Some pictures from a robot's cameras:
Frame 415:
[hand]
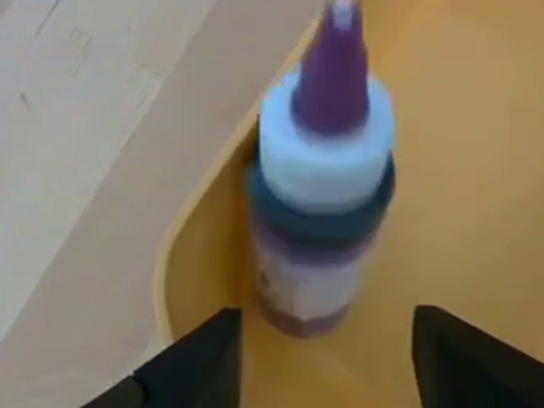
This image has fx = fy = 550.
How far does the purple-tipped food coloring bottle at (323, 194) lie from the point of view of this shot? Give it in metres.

0.110 metres

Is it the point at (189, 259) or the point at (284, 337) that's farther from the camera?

The point at (284, 337)

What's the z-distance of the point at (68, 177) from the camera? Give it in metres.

0.205 metres

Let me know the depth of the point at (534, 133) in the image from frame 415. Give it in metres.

0.206 metres

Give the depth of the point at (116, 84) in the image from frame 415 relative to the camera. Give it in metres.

0.209 metres

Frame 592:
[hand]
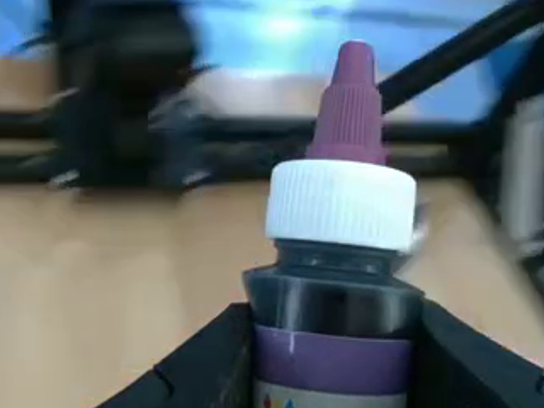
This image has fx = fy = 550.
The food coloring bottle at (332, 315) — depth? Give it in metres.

0.088 metres

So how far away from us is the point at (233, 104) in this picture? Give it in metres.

0.603 metres

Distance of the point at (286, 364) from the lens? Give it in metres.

0.089 metres

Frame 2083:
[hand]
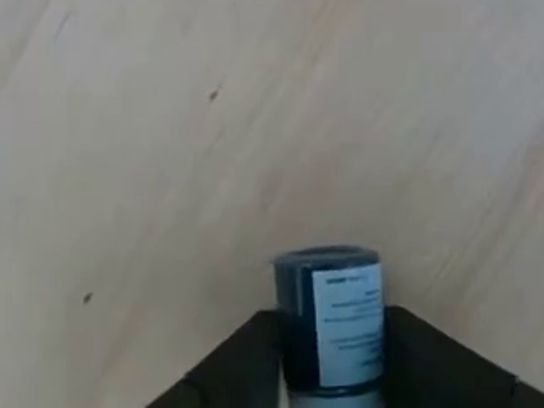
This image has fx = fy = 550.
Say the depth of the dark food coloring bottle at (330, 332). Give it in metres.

0.088 metres

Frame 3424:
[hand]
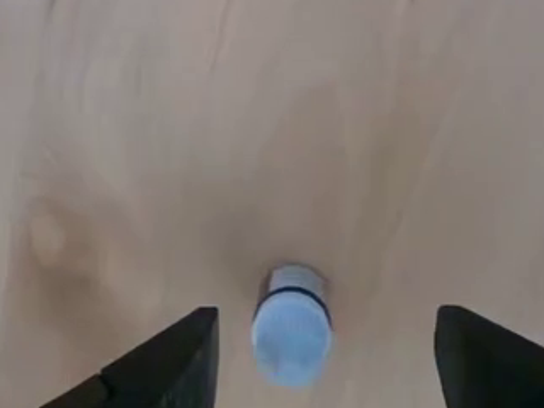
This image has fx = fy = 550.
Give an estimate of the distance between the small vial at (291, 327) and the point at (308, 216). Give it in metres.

0.040 metres

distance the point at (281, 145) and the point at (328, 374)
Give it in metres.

0.066 metres

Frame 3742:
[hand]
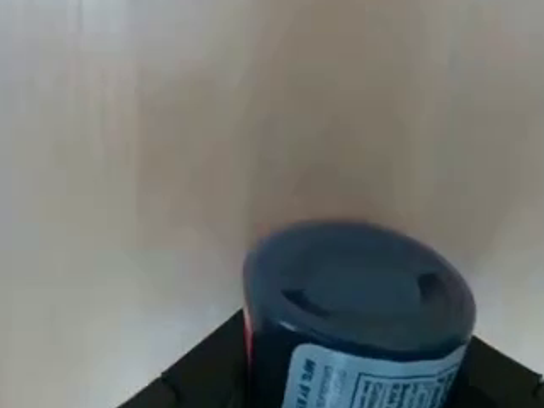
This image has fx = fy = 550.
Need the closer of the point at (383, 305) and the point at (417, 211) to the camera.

The point at (383, 305)

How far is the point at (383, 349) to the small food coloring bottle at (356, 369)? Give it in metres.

0.004 metres

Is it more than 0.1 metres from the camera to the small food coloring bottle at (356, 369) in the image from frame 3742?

No

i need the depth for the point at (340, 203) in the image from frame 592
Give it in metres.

0.094 metres

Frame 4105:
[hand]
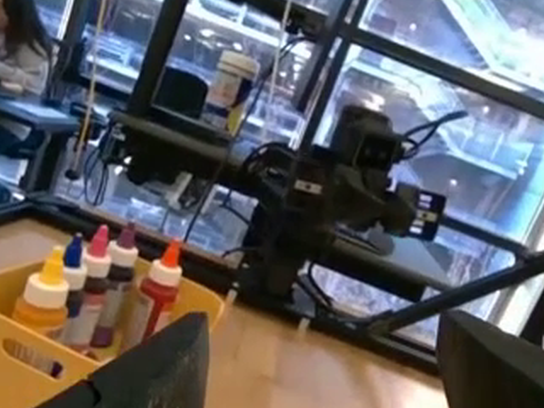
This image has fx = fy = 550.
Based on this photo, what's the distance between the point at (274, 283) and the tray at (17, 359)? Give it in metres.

0.461 metres

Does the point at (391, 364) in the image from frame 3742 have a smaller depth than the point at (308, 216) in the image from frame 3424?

Yes

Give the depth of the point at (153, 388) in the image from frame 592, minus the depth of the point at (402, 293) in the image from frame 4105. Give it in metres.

-1.038 metres

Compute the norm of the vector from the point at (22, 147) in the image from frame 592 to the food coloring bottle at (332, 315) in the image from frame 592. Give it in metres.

0.455 metres

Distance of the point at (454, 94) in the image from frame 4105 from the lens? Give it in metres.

3.525 metres

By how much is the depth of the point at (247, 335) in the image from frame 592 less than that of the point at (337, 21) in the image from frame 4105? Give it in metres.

1.088 metres

